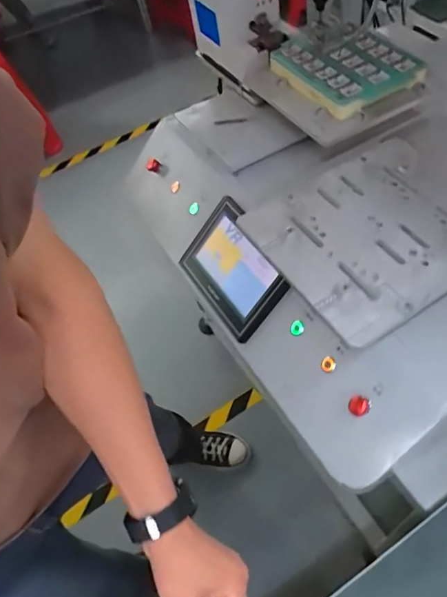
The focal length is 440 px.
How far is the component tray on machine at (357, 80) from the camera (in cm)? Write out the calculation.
Edges: (270, 70), (425, 70)
Physical span ≈ 25.5 cm
Span in the image = 425 - 270 = 155 px
Depth = focal length × physical span / span in the image = 440 × 25.5 / 155 = 72.4 cm
